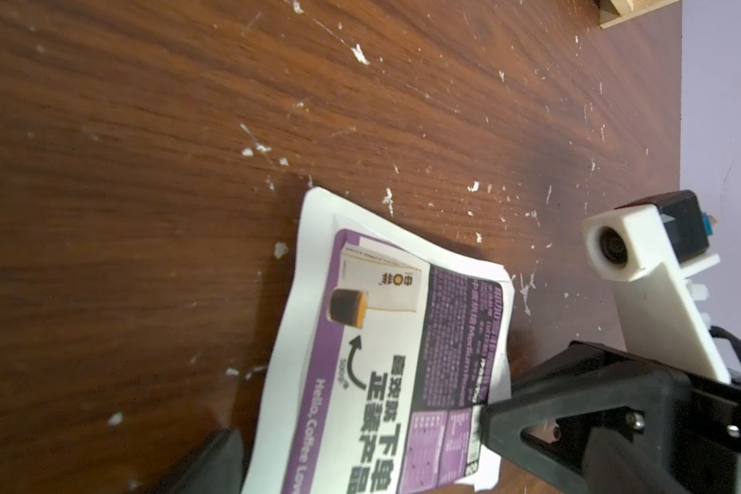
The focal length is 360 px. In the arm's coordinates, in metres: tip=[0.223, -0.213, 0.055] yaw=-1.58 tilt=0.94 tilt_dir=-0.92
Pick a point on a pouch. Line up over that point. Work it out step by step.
Pouch: pixel (380, 362)
Spot straight below the gripper: (354, 411)
Gap right in the image ~ 0.010 m
Gap up in the image ~ 0.012 m
Image right, in the arm's axes = (cos(yaw), sin(yaw)) = (cos(-1.58), sin(-1.58)) = (-0.009, -1.000)
Image up, in the arm's axes = (-sin(yaw), cos(yaw)) = (1.000, -0.009)
Move = gap right * image right + gap up * image up = 0.010 * (-0.009, -1.000) + 0.012 * (1.000, -0.009) = (0.012, -0.010) m
Goal = tip + move = (0.223, -0.213) + (0.012, -0.010) = (0.235, -0.223) m
Distance to move = sqrt(0.012**2 + (-0.010)**2) = 0.016 m
Lined up before the move (within 0.02 m)? 0.016 < 0.02, so yes
